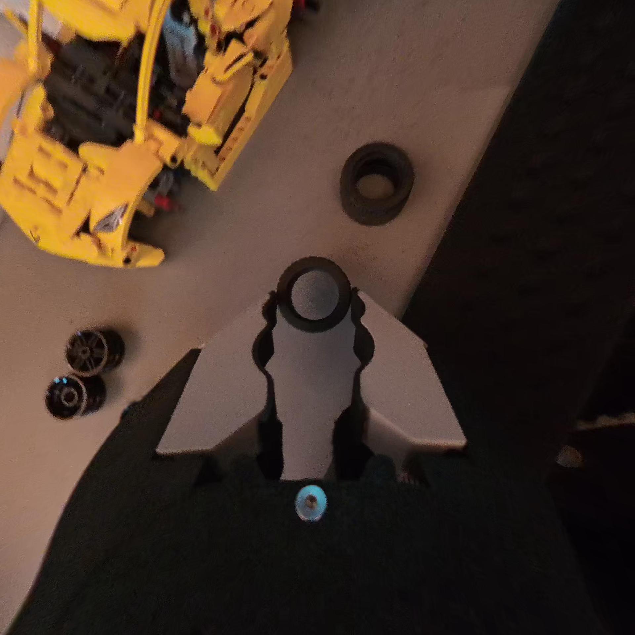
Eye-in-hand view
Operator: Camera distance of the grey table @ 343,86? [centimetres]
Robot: 18 centimetres
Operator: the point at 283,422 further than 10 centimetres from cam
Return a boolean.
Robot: true
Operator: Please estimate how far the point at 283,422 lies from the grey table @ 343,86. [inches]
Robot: 9 inches
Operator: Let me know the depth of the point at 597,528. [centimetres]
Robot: 15 centimetres
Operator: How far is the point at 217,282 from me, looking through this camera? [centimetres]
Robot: 18 centimetres
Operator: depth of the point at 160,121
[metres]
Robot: 0.15 metres
